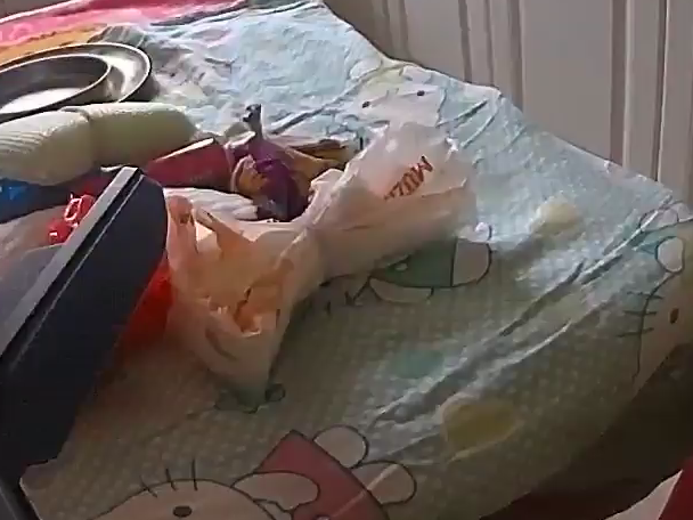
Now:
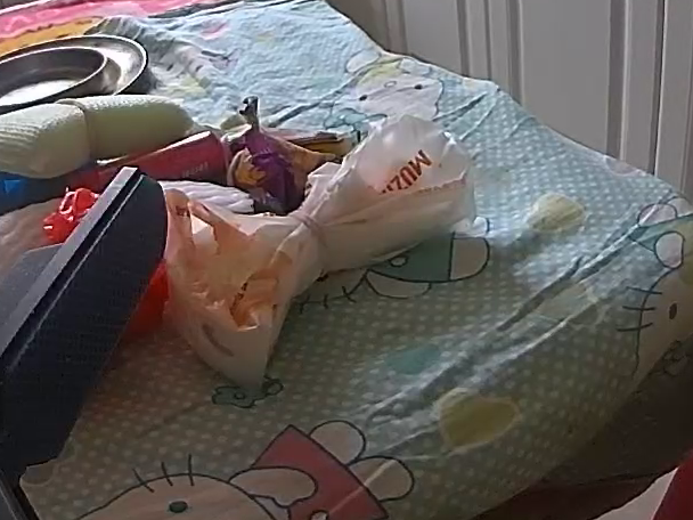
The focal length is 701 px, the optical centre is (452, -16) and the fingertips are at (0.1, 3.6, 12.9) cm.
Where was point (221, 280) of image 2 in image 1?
[224, 287]
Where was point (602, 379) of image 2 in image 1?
[603, 384]
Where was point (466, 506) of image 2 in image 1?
[468, 511]
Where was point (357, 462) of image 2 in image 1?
[360, 466]
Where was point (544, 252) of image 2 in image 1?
[546, 257]
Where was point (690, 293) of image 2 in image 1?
[690, 298]
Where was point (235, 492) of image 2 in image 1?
[239, 496]
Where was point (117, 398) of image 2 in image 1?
[120, 405]
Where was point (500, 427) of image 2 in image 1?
[502, 431]
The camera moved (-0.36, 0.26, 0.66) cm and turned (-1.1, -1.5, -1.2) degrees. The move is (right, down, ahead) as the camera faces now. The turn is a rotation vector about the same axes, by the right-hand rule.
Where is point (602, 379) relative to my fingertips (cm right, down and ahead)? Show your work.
Match in image 1: (603, 384)
Lens distortion: too large to triangulate
Depth by eye ≈ 26.1 cm
Right of the camera ≈ 6.4 cm
Down from the camera ≈ 16.9 cm
From the fingertips = (right, down, depth) - fingertips = (6.4, 16.9, 26.1) - (0.1, 3.6, 12.9) = (6.3, 13.3, 13.2) cm
Would closing now pinch that exact spot? no
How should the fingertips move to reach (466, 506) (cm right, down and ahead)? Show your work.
Match in image 1: (468, 511)
Lens distortion: too large to triangulate
Depth by eye ≈ 21.1 cm
Right of the camera ≈ 0.6 cm
Down from the camera ≈ 19.8 cm
From the fingertips = (right, down, depth) - fingertips = (0.6, 19.8, 21.1) - (0.1, 3.6, 12.9) = (0.5, 16.2, 8.2) cm
Would closing now pinch that exact spot? no
